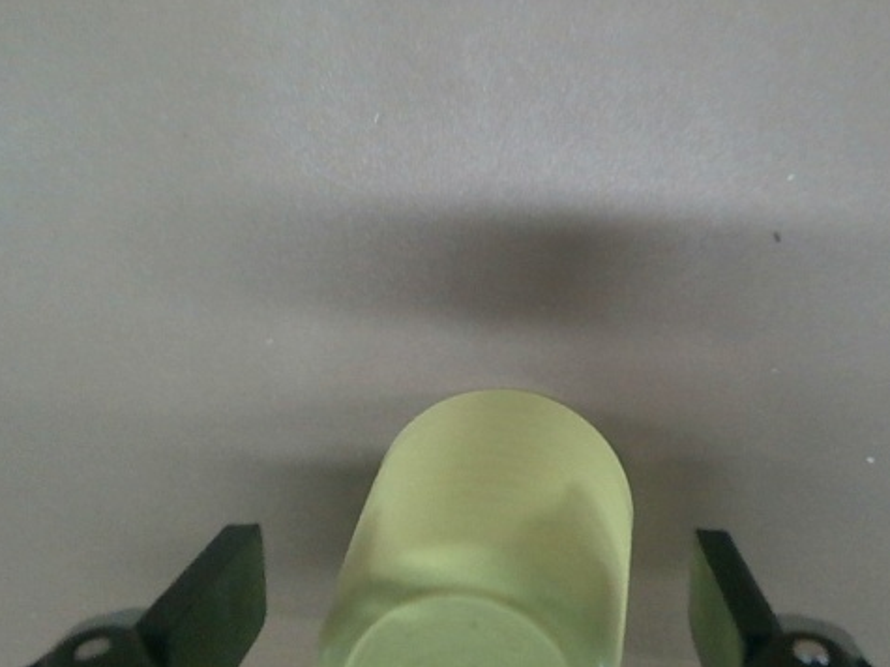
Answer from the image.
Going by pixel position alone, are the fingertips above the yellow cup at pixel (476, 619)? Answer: Yes.
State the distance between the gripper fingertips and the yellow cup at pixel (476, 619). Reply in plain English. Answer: From the fingertips, the distance to the yellow cup at pixel (476, 619) comes to 1.6in.
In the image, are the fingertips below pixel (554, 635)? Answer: No.
